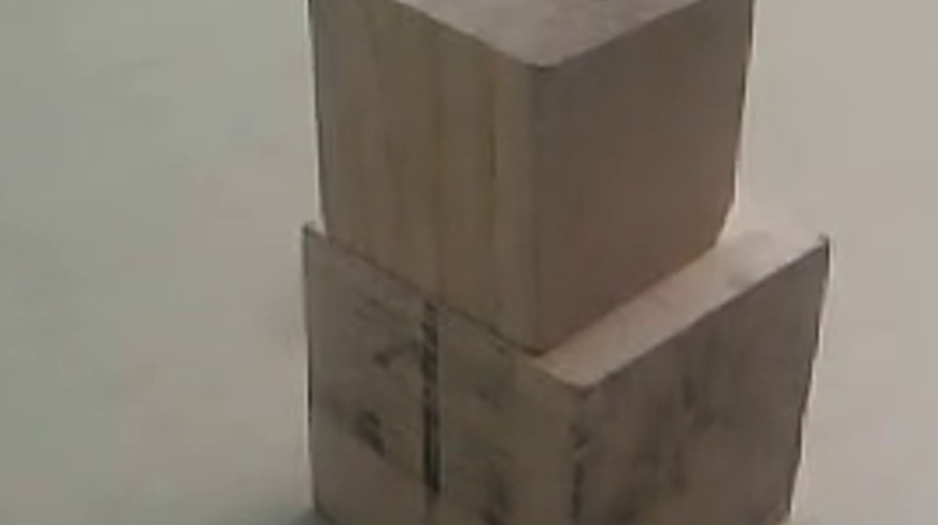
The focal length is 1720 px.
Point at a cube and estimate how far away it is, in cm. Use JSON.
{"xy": [526, 54], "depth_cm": 29.1}
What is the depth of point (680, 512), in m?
0.37
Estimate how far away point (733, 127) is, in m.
0.34
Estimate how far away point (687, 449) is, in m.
0.36
